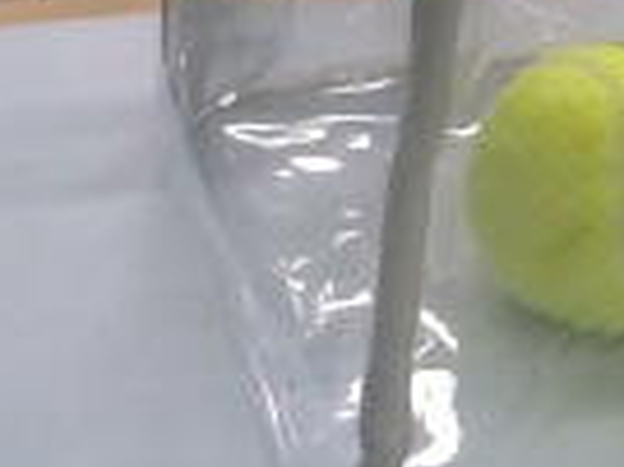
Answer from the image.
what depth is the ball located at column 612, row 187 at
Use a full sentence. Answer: The ball located at column 612, row 187 lies at roughly 22.5 centimeters from the camera.
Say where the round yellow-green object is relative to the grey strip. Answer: The yellow-green tennis ball is to the right of the grey strip, next to the shiny clear plastic.
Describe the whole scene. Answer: A shiny, transparent plastic item with a grey strip running along it rests on a pale surface. A fuzzy yellow-green tennis ball is partly visible at the right edge. A bit of tan, wood-coloured surface shows in the top left corner.
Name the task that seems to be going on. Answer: Possibly handling a tennis ball and clear plastic packaging
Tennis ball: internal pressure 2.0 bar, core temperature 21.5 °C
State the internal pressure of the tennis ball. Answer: 2.0 bar
